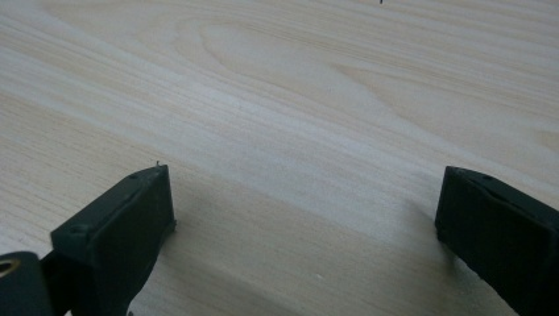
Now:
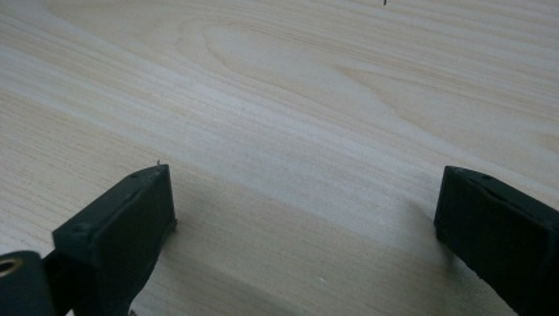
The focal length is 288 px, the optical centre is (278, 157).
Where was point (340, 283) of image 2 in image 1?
[338, 280]
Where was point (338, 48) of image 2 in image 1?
[334, 46]
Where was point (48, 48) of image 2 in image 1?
[44, 48]
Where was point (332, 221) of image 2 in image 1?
[329, 219]
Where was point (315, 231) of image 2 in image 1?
[312, 228]
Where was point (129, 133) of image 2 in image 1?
[127, 132]
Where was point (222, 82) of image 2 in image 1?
[219, 81]
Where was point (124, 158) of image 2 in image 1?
[122, 157]
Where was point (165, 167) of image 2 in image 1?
[164, 168]
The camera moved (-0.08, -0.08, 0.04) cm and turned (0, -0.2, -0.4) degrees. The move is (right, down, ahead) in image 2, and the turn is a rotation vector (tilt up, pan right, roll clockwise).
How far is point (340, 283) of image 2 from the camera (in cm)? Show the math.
Match in image 1: (338, 280)
Lens distortion: small
Corrected for the turn = (338, 280) rotated by (0, 0.2, 0.4) degrees = (338, 281)
Disparity in x = 338 − 340 = -2 px, too small to triangulate
Depth by eye ≈ 8.8 cm
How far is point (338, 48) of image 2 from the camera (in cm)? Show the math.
Match in image 1: (334, 46)
Lens distortion: small
Corrected for the turn = (334, 46) rotated by (0, 0.2, 0.4) degrees = (336, 46)
Disparity in x = 336 − 338 = -2 px, too small to triangulate
Depth by eye ≈ 13.7 cm
